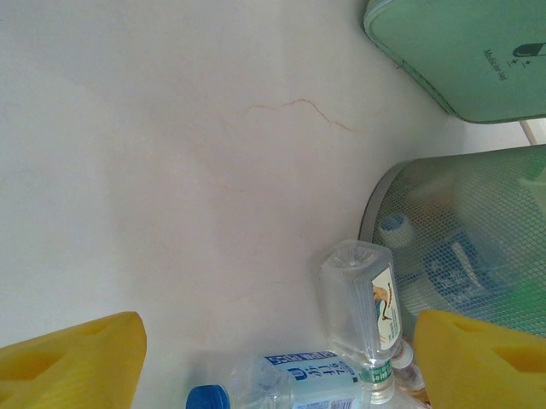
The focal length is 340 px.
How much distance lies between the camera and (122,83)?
214mm

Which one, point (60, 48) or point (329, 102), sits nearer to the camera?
point (60, 48)

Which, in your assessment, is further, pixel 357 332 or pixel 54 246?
pixel 357 332

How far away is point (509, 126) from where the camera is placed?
582mm

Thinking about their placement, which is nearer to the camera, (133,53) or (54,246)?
(54,246)

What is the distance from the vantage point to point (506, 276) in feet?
0.791

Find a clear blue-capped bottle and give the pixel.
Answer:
[299,383]

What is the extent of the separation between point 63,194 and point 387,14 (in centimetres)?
30.4

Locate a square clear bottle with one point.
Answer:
(363,307)

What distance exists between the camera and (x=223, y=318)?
26.5 centimetres

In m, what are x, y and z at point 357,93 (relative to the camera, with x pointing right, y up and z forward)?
(0.086, 0.114, 0.344)

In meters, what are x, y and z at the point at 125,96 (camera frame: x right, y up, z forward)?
(-0.095, 0.069, 0.215)

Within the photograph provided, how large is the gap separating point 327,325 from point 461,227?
0.155 meters

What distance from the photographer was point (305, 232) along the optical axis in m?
0.312

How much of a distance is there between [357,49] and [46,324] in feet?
1.147

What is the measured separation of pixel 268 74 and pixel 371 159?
0.496 feet

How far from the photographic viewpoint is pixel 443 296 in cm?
28.1

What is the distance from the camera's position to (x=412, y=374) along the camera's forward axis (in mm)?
360

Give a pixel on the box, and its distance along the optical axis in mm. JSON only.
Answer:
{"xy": [461, 51], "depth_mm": 324}

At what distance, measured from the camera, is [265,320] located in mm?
290
